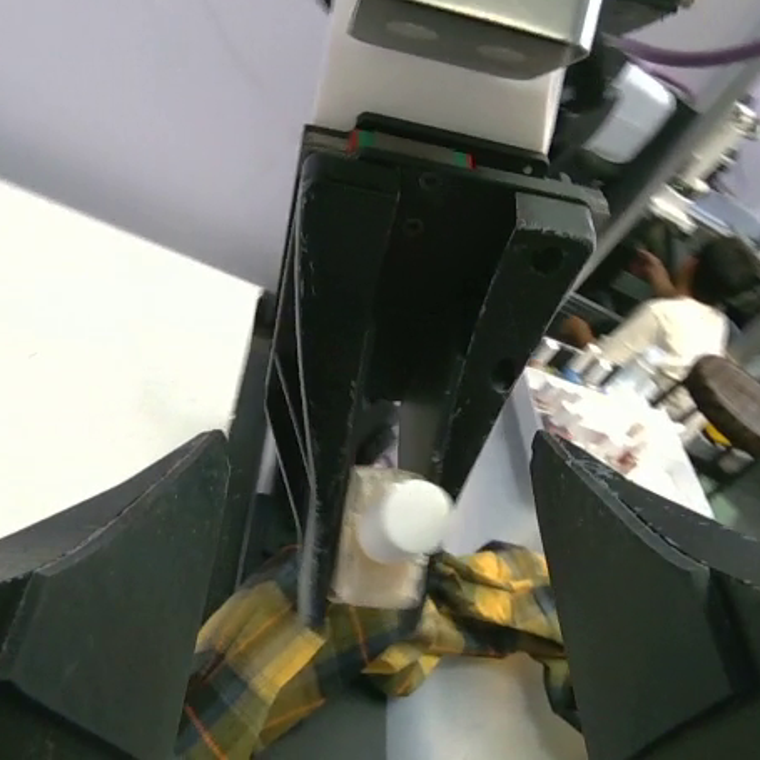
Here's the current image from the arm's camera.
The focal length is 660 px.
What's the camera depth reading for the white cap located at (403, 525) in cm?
15.2
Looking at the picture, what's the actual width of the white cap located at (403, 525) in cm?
2.2
